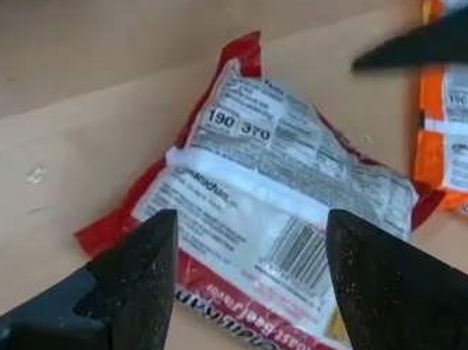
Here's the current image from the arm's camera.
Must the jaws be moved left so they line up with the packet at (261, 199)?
No
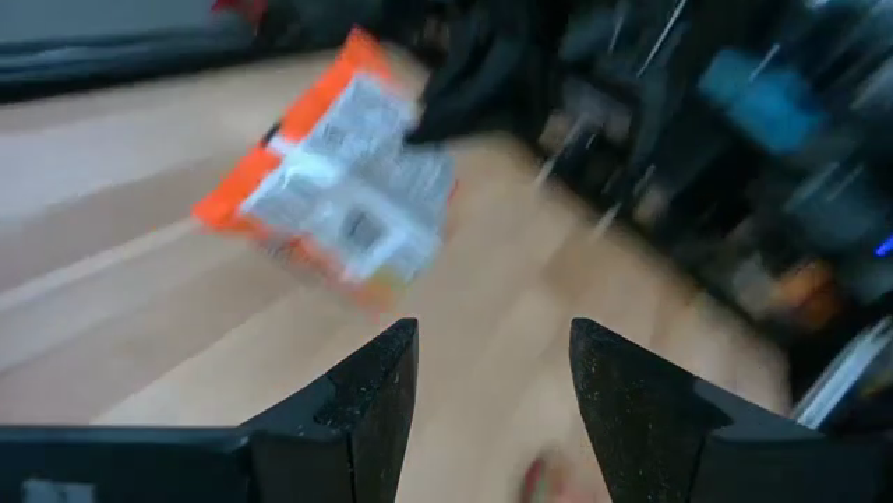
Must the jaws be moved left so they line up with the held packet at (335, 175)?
Yes
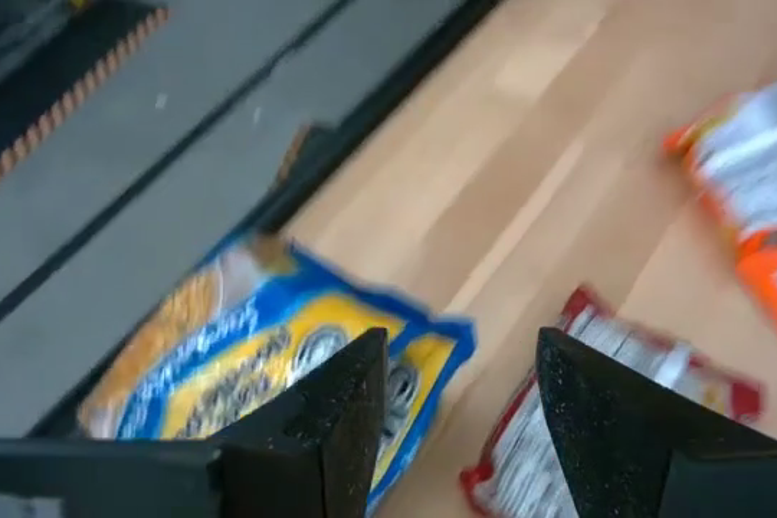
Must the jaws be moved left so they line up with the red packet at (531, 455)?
No
